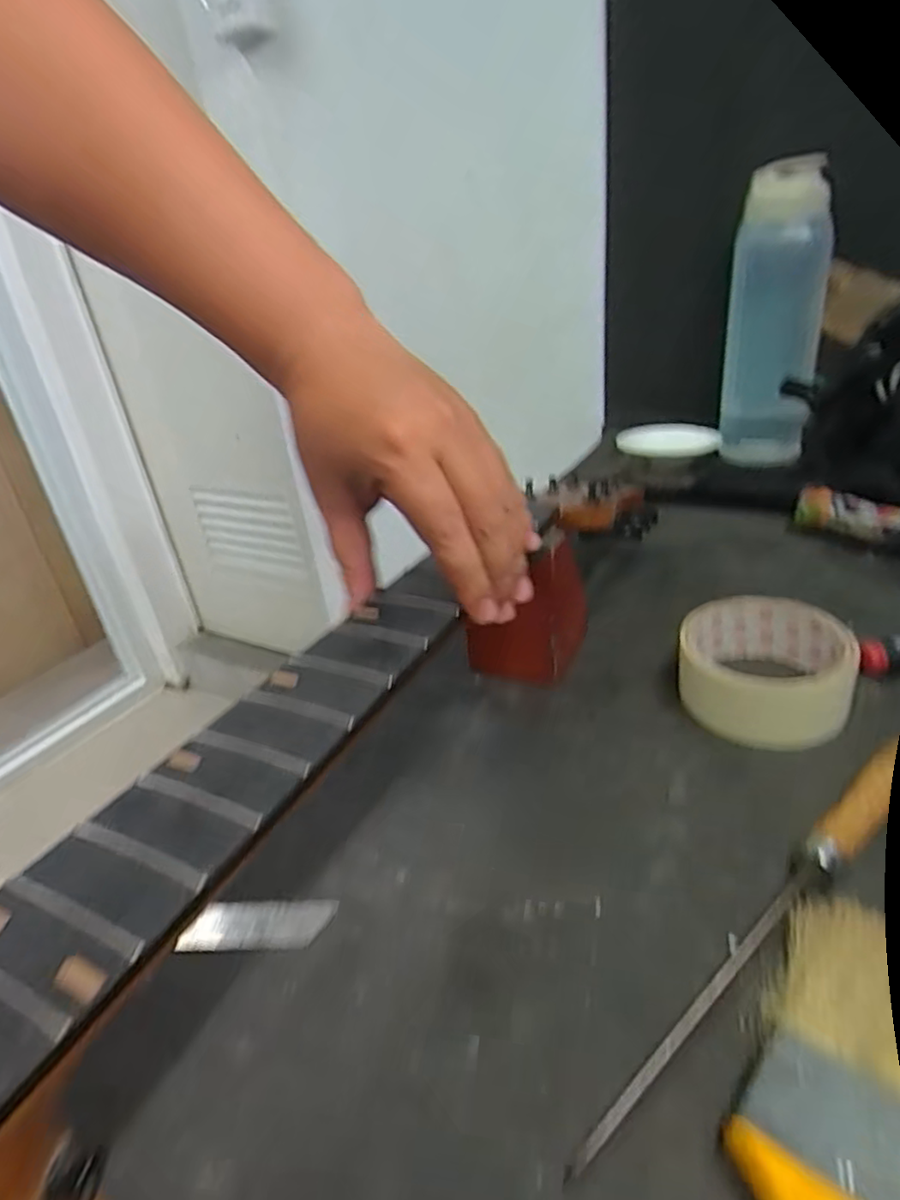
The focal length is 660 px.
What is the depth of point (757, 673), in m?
0.352
